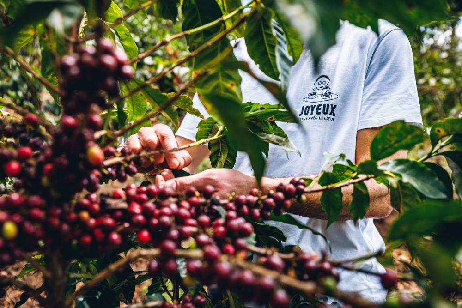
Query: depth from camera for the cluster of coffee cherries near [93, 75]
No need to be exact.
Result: 44cm
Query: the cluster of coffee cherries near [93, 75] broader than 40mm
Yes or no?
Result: yes
